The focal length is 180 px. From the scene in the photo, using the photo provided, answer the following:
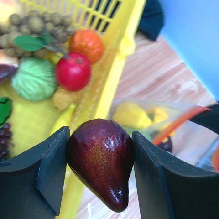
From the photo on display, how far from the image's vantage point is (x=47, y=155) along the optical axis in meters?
0.087

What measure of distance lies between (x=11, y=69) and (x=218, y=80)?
67.4 cm

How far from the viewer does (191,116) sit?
0.251 m

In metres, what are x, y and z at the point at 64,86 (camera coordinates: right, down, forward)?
(-0.094, -0.048, 0.371)

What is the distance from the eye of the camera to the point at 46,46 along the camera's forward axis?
0.306 m

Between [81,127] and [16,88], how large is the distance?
293 millimetres

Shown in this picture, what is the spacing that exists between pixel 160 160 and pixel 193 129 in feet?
1.740

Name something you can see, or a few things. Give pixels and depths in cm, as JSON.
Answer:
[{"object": "basket", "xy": [107, 86], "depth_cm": 23.3}, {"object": "green ball", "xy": [33, 78], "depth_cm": 35.6}, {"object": "dark red pear-shaped toy fruit", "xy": [100, 157], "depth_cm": 11.5}, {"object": "red apple", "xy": [73, 71], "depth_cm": 34.8}]

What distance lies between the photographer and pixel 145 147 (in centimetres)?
10.6

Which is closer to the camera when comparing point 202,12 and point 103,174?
point 103,174

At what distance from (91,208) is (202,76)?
2.004ft

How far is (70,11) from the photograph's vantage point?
376 millimetres

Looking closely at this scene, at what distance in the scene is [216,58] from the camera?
2.068 feet

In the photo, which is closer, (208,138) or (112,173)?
(112,173)

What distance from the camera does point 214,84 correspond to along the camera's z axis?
679 mm

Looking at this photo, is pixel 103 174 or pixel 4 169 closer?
pixel 4 169

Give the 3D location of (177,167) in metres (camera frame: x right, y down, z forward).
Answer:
(0.028, 0.024, 0.075)

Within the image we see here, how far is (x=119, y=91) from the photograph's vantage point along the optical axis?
1.698ft
